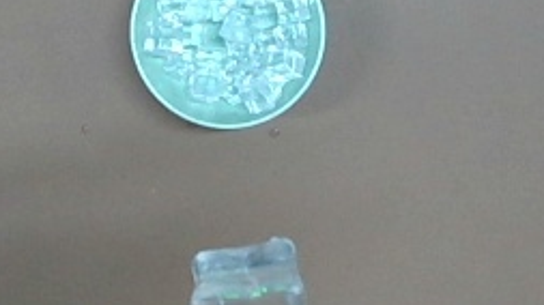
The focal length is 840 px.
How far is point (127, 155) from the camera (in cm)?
63.4
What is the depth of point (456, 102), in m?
0.632
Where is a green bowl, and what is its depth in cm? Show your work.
Pixel: (222, 114)
Edge pixels: (130, 32), (325, 32)
Span in the image = 325 - 130 = 195 px
True span: about 13.8 cm
Depth = focal length * true span / span in the image = 840 * 13.8 / 195 = 59.4 cm
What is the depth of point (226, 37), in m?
0.600
